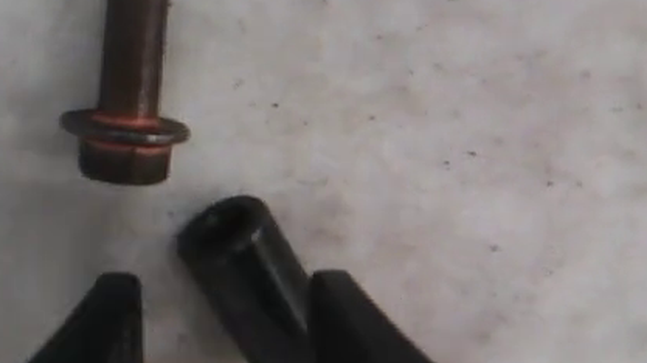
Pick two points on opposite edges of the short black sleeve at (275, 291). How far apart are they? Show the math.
Actual size ≈ 1.7 cm
Endpoints: (224, 324), (306, 273)
Size in the image = √((306 − 224)² + (324 − 273)²) = 97 px
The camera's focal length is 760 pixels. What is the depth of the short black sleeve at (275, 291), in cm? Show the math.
Depth = focal length × actual size ÷ size in the image = 760 × 1.7 ÷ 97 = 13.3 cm
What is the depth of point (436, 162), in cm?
14.6
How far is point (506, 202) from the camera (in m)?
0.153
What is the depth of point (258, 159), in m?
0.134
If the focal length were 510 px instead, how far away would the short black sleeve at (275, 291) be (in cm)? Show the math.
Depth = focal length × actual size ÷ size in the image = 510 × 1.7 ÷ 97 = 8.9 cm
